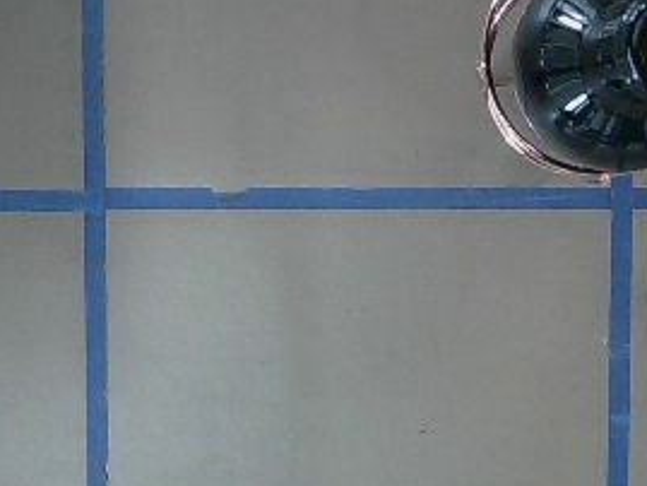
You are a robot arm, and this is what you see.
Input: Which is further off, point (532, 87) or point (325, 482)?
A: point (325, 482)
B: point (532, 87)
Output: A
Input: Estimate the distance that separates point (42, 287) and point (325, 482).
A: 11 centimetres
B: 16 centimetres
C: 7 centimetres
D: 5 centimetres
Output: B
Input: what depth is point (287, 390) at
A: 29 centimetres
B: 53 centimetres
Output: B
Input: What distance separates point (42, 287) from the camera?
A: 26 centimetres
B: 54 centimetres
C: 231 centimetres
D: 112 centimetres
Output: B
